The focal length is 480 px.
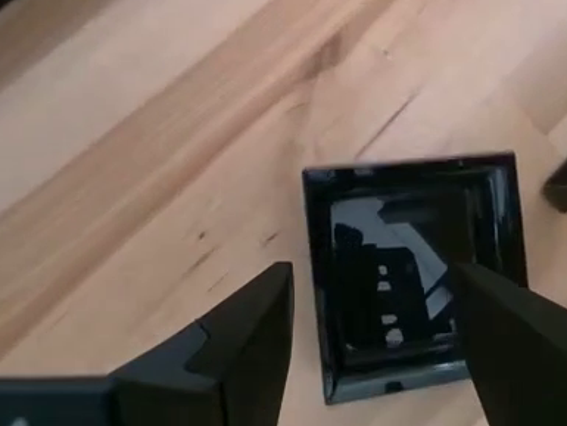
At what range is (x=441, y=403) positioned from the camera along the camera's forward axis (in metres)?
0.14

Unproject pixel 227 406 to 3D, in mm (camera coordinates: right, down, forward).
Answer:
(-7, 24, 62)

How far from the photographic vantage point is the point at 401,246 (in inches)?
5.46

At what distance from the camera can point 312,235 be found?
5.05 inches

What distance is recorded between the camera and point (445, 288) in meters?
0.14

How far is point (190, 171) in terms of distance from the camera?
0.453 feet

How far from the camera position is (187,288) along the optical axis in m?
0.14

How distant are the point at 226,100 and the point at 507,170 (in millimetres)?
84

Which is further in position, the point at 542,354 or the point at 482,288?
the point at 482,288

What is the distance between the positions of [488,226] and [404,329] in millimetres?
40

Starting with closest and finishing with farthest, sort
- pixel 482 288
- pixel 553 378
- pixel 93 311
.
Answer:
pixel 553 378
pixel 482 288
pixel 93 311

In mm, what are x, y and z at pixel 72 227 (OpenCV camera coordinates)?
(-56, 4, 135)

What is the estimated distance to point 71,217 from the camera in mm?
135

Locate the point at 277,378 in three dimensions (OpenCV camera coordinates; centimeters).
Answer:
(-0.1, 3.1, 8.9)

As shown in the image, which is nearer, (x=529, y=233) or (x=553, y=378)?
(x=553, y=378)

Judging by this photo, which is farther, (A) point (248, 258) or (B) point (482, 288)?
(A) point (248, 258)

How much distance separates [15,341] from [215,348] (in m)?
0.09

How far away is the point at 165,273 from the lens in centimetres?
13.7

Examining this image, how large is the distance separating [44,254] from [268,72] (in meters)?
0.08

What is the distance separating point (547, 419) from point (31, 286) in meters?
0.12

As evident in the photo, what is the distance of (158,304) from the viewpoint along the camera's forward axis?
0.449 feet

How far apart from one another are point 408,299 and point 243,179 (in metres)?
0.06

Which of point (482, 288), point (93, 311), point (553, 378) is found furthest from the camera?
point (93, 311)
